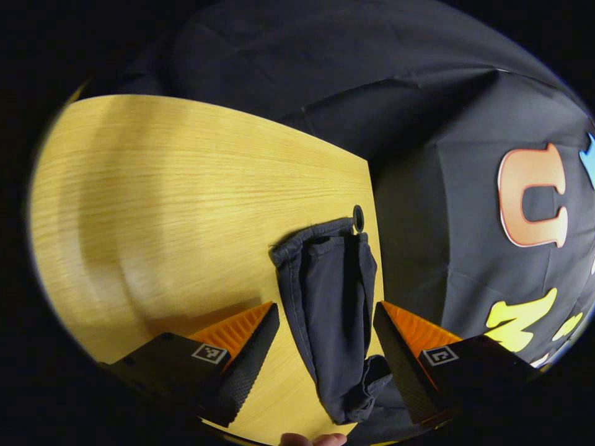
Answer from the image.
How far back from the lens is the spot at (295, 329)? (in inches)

It's roughly 6.4 in from the lens.

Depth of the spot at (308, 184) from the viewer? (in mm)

The spot at (308, 184) sits about 224 mm away.

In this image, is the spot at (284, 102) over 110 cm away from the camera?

No

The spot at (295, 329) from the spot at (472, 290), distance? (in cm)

Best guess: 47.7 cm.

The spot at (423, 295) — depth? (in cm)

Maybe 41.4 cm.

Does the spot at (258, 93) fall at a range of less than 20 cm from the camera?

No

